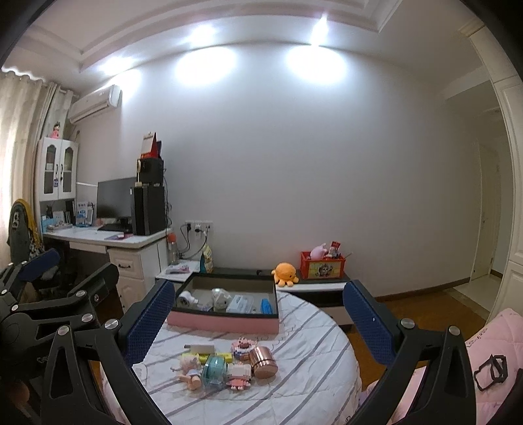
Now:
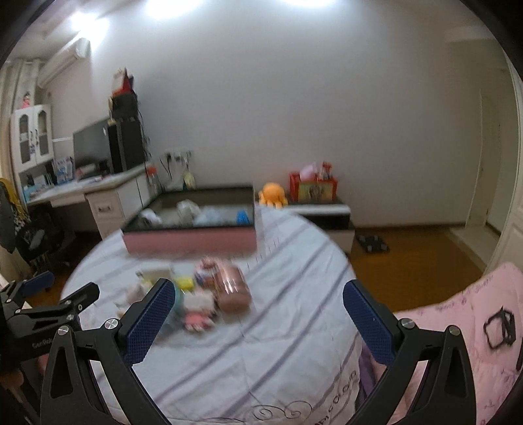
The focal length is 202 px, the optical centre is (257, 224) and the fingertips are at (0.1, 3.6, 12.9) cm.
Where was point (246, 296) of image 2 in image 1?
[274, 367]
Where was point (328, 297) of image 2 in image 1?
[332, 369]
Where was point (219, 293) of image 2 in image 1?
[254, 365]
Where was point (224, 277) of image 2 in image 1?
[258, 354]
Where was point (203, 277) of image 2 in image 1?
[241, 354]
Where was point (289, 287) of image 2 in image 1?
[304, 361]
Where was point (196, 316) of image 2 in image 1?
[240, 381]
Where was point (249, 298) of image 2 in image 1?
[276, 369]
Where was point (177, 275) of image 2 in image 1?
[219, 351]
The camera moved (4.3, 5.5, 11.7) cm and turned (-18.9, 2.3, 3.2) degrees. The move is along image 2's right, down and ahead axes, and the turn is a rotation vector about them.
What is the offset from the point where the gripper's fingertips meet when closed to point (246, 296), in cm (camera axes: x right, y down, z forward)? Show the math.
Same point in image 1: (274, 367)
Lens distortion: too large to triangulate
Estimated depth ~ 24.2 cm
Right of the camera ~ -1.3 cm
Down from the camera ~ 9.1 cm
From the fingertips = (right, down, depth) - fingertips = (-1.3, 9.1, 24.2) - (0.1, 3.6, 12.9) = (-1.4, 5.5, 11.3) cm
Would the fingertips close on that exact spot? no
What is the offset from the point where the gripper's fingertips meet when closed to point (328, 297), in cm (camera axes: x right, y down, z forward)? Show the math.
Same point in image 1: (332, 369)
Lens distortion: too large to triangulate
Estimated depth ~ 25.4 cm
Right of the camera ~ 9.9 cm
Down from the camera ~ 10.2 cm
From the fingertips = (right, down, depth) - fingertips = (9.9, 10.2, 25.4) - (0.1, 3.6, 12.9) = (9.8, 6.6, 12.5) cm
Would the fingertips close on that exact spot? no
